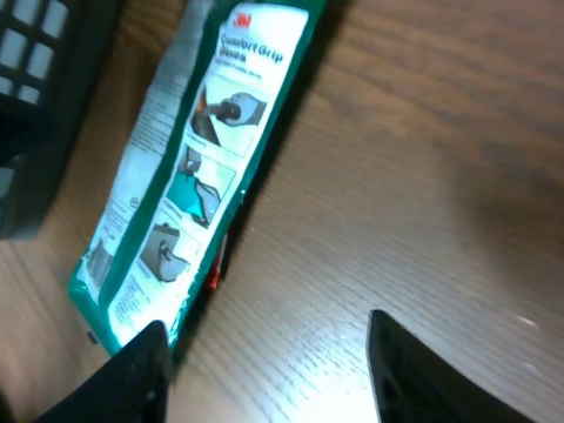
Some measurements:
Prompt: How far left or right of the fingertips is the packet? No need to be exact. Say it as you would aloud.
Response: Left by eight centimetres.

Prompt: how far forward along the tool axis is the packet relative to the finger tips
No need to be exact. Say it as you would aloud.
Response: Fifteen centimetres.

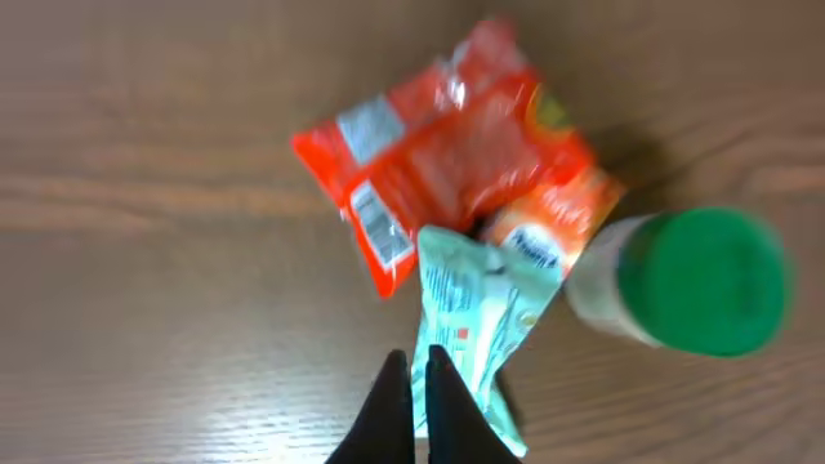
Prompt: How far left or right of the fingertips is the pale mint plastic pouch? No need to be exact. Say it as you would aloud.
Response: Right by four centimetres.

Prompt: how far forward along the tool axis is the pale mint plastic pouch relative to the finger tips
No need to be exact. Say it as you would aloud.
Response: Eleven centimetres.

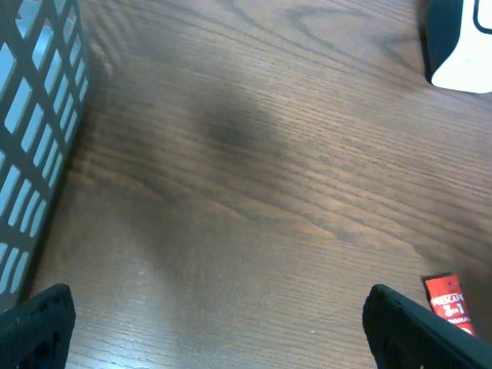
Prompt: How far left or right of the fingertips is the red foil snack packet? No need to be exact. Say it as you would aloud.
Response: Right by twenty-one centimetres.

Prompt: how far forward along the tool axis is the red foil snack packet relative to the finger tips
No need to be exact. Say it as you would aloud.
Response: Sixteen centimetres.

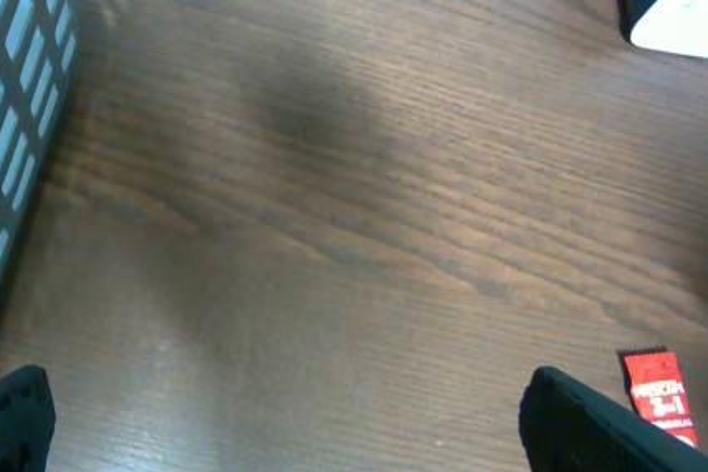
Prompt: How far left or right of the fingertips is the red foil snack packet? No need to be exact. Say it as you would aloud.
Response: Right by twenty-one centimetres.

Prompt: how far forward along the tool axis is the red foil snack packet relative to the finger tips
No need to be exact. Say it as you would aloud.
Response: Sixteen centimetres.

